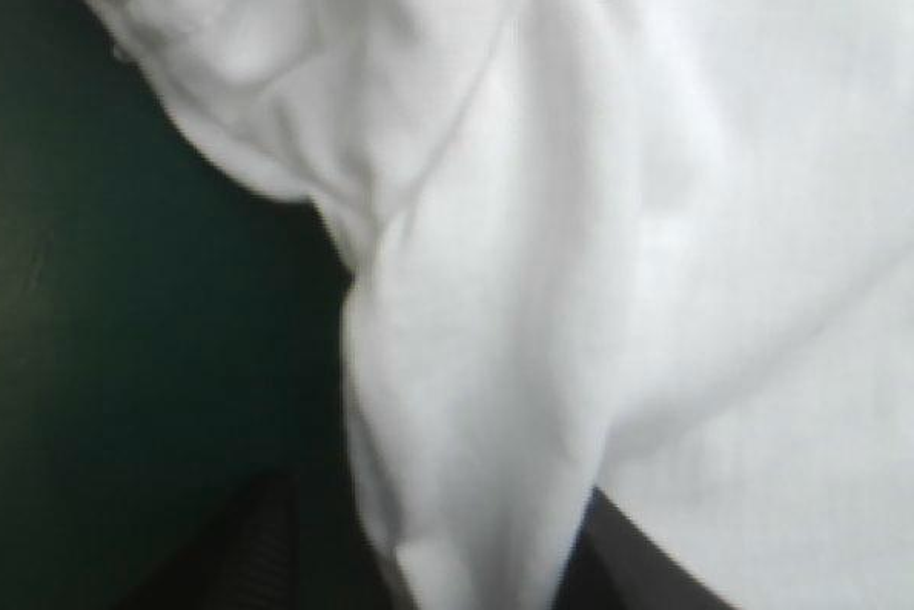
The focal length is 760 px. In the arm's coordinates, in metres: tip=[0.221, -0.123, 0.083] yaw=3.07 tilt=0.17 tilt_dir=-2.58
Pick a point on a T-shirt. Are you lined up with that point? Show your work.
T-shirt: pixel (668, 226)
Spot straight below the gripper: (427, 525)
Error right in the picture: about 0.035 m
Error up in the picture: about 0.047 m
Picture right, in the arm's axes = (cos(yaw), sin(yaw)) = (cos(3.07), sin(3.07)) = (-0.997, 0.072)
Picture up, in the arm's axes = (-sin(yaw), cos(yaw)) = (-0.072, -0.997)
Move = error right * picture right + error up * picture up = 0.035 * (-0.997, 0.072) + 0.047 * (-0.072, -0.997) = (-0.038, -0.044) m
New position = tip + move = (0.221, -0.123) + (-0.038, -0.044) = (0.183, -0.167) m
Length of the move = sqrt((-0.038)^2 + (-0.044)^2) = 0.058 m
Lined up (within 0.02 m)? 0.058 >= 0.02, so no
